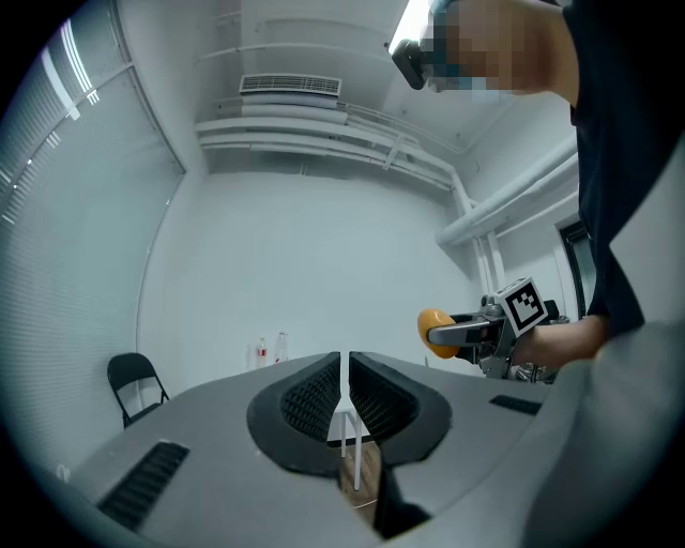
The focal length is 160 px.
The estimated distance from the surface at 408,210 to the surface at 276,199 is 5.2 feet.
The straight-line distance between the surface at 452,369 and the surface at 344,301 is 4.8 feet.
The surface at 344,301 sits 4.6 feet from the camera.
Relative to the camera, the surface at 203,203 sits at a depth of 4.5 feet.
In camera coordinates, the surface at 466,173 has a depth of 5.7 feet.
distance from the surface at 203,203 to the surface at 466,173 is roughly 10.9 feet
Measured from the camera, the closer of the surface at 408,210 and the surface at 276,199 is the surface at 276,199.
